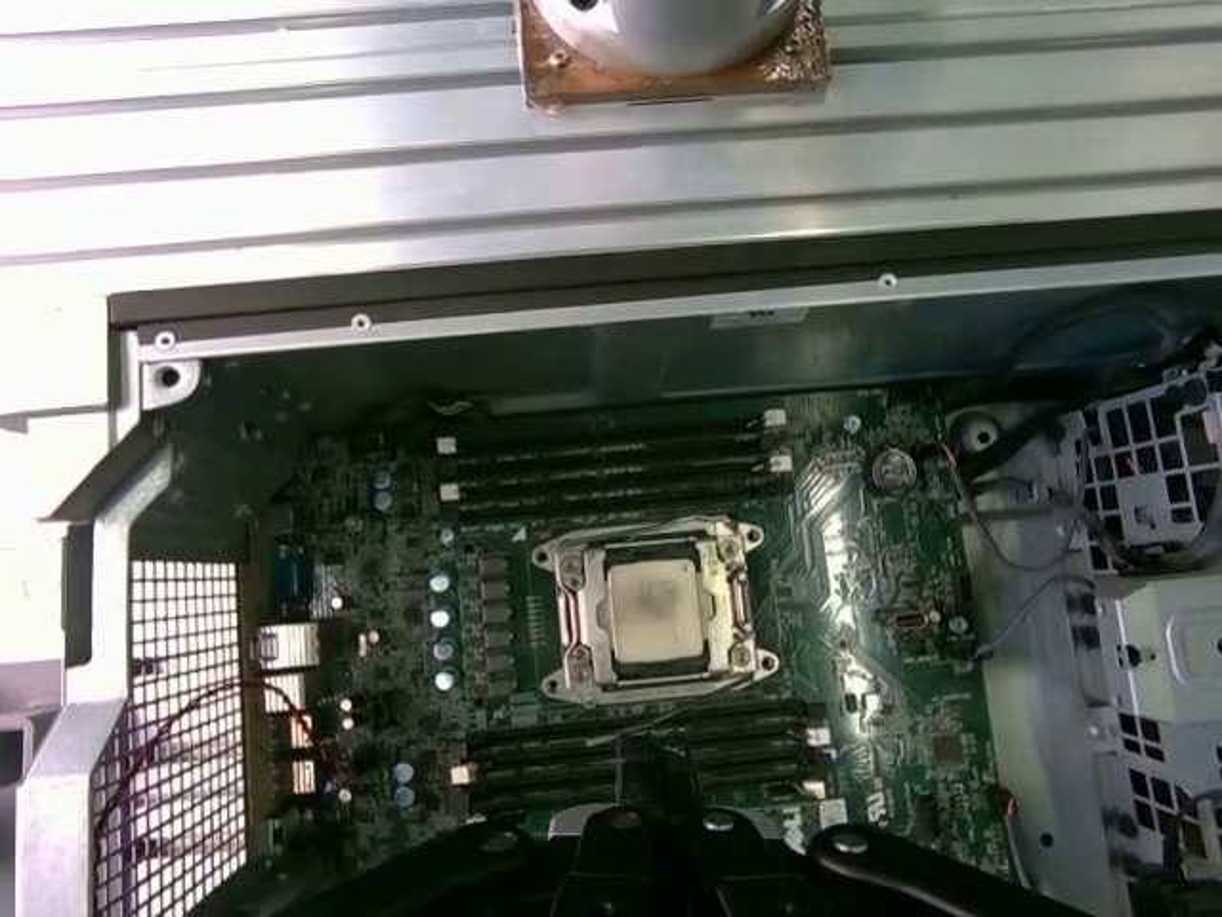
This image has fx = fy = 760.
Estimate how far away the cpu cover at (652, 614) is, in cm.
32.9
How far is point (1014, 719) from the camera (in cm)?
34.6
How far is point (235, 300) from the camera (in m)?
0.192
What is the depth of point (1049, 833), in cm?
33.9
